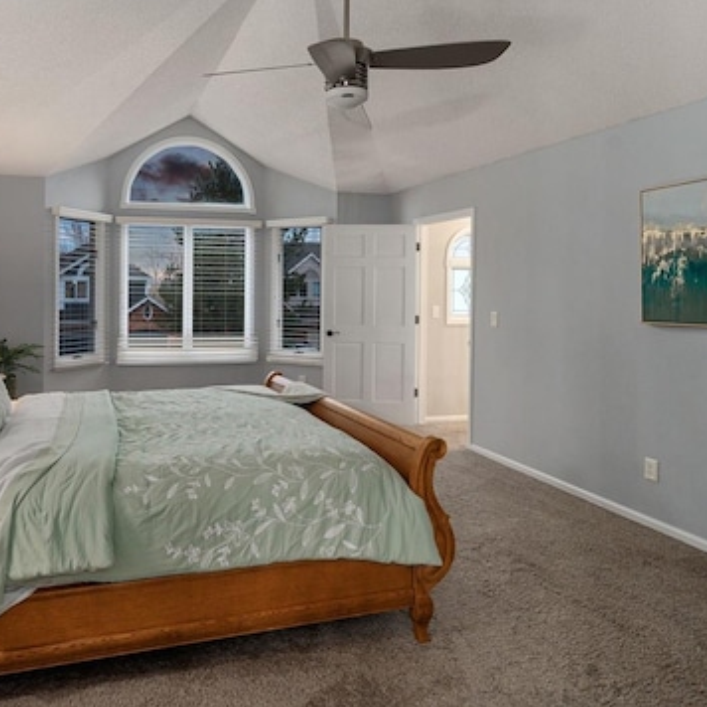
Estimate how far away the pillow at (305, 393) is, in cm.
354.9
